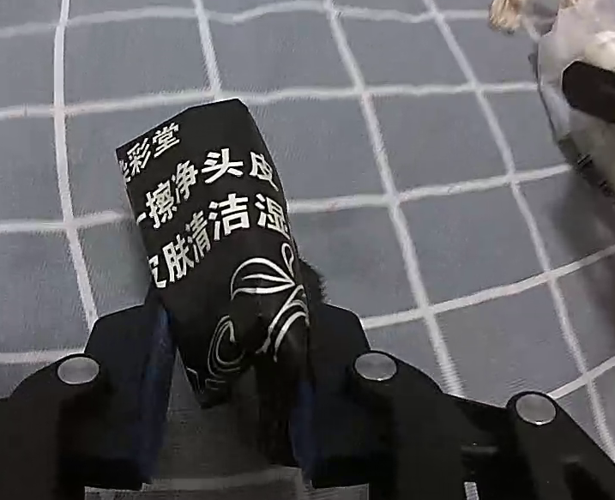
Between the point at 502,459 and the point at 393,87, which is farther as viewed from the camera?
the point at 393,87

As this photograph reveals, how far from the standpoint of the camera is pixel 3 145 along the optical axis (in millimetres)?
134

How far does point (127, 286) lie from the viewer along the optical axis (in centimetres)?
13.1

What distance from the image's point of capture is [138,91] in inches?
5.95

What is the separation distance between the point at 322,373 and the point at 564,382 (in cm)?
10.8

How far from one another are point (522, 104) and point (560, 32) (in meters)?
0.036

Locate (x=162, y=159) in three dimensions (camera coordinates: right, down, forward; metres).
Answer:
(-0.027, -0.017, 0.095)

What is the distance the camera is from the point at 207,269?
8.7cm

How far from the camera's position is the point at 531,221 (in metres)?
0.170

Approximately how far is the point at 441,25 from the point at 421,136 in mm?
60

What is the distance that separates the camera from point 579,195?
0.595 feet

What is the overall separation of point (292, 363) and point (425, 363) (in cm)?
7.1

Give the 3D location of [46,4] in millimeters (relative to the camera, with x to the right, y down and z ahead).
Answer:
(-91, -85, 155)

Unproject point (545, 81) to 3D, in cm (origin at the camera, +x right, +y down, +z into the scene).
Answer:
(10.1, -6.4, 19.6)

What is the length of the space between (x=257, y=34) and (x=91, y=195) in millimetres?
81

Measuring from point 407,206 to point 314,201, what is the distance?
0.030 meters

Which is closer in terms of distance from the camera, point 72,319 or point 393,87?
point 72,319

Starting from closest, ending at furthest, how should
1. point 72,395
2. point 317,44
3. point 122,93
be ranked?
point 72,395 → point 122,93 → point 317,44

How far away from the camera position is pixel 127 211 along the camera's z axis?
0.138m

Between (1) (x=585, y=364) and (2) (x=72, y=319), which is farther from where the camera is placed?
(1) (x=585, y=364)

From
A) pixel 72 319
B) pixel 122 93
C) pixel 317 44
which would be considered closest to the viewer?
pixel 72 319

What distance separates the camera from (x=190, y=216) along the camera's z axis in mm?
89

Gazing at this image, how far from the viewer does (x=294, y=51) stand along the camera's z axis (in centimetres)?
17.1
